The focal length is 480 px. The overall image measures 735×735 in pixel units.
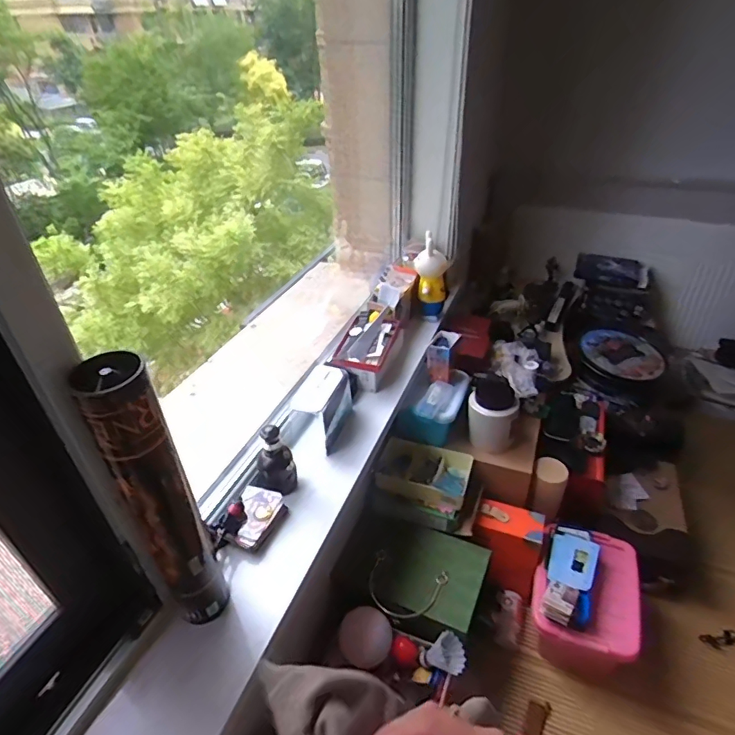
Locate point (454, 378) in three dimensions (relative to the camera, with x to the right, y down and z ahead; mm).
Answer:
(206, 27, 1140)

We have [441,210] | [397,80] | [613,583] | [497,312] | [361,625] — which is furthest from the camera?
[497,312]

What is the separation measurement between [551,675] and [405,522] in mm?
423

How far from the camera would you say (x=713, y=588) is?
3.596 ft

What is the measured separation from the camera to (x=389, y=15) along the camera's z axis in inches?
41.56

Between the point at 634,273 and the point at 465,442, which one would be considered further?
the point at 634,273

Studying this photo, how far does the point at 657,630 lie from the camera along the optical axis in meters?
1.043

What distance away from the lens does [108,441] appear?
17.31 inches

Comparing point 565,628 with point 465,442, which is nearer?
point 565,628

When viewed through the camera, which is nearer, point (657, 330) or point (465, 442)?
point (465, 442)

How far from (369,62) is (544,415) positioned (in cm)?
93.9

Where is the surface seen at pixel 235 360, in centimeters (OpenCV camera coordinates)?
(-29.8, -1.5, 108.2)

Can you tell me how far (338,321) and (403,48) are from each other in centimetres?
63.9

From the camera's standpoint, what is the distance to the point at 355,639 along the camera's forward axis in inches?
33.32

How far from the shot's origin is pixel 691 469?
1.316m

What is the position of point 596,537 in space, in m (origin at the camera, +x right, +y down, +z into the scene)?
(0.496, 0.370, 1.042)

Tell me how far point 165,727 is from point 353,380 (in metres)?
0.622

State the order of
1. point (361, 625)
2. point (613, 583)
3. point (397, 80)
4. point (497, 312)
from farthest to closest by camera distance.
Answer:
point (497, 312)
point (397, 80)
point (613, 583)
point (361, 625)

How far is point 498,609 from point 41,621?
32.11 inches

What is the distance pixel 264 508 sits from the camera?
749mm

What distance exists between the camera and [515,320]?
4.902 ft

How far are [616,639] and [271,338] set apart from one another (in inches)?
36.86

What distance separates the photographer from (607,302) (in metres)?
1.589
